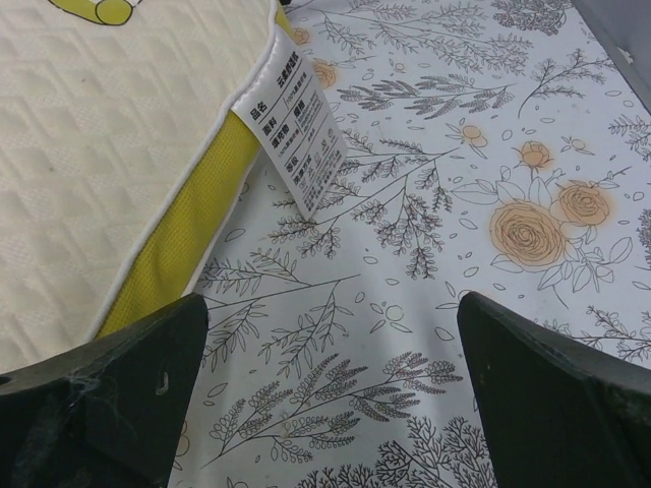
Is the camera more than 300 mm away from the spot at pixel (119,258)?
No.
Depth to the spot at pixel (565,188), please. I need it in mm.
241 mm.
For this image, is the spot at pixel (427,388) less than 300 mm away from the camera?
Yes.
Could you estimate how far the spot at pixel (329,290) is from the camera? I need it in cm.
20.9 cm.
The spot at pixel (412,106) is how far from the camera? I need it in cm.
27.0 cm.
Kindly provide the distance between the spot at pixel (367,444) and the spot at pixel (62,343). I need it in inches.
4.6 in.
